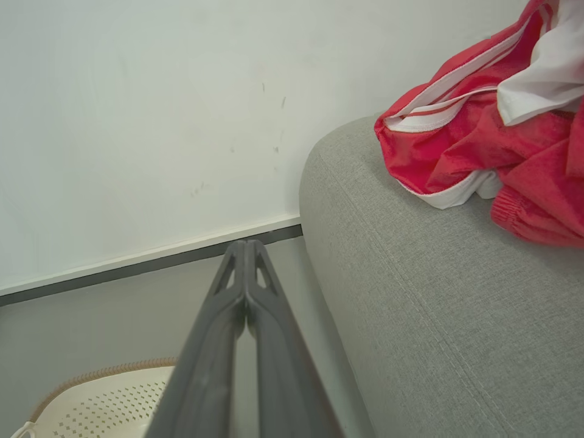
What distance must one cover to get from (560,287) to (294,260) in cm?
54.4

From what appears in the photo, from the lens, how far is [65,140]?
0.533 metres

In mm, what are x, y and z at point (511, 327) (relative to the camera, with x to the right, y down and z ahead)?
(143, 71, 197)

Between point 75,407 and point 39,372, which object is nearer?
point 75,407

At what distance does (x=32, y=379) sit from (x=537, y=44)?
3.088ft

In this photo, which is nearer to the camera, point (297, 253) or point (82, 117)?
point (82, 117)

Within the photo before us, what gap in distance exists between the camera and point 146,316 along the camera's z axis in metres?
0.645

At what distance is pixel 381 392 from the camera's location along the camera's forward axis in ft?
0.874

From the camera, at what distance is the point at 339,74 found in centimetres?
57.1

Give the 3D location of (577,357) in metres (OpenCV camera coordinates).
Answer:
(0.167, 0.080, 0.173)

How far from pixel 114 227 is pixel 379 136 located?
0.628 metres

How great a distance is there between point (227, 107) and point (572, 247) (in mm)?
526

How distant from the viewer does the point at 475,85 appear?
265 mm

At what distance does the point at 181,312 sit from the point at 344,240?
474 millimetres

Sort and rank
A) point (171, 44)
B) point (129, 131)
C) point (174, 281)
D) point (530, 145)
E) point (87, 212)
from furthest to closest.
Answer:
point (174, 281) → point (87, 212) → point (129, 131) → point (171, 44) → point (530, 145)

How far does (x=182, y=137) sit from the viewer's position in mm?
577

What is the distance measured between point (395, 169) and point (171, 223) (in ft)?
1.791

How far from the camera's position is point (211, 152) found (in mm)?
605

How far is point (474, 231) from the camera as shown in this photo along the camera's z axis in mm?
253

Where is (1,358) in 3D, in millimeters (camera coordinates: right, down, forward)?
(-712, 341, 591)

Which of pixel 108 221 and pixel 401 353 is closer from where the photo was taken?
pixel 401 353

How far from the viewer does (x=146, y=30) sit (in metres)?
0.470

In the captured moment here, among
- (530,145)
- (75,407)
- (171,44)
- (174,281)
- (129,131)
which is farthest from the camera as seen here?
(174,281)
